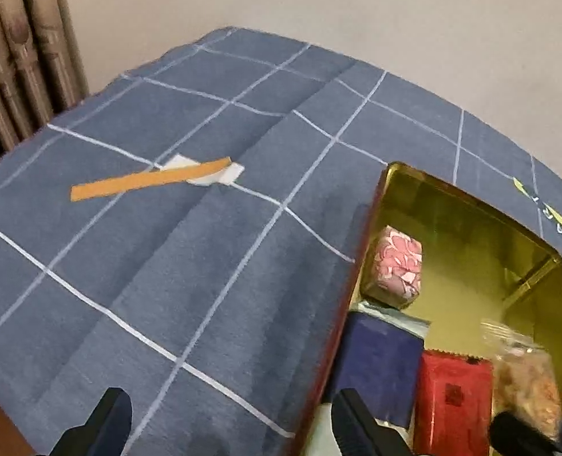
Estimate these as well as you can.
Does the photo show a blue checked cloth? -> Yes.
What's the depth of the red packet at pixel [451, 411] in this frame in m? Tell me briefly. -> It's 0.17 meters away.
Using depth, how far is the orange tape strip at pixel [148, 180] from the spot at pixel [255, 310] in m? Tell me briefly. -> About 0.15 meters, straight-line.
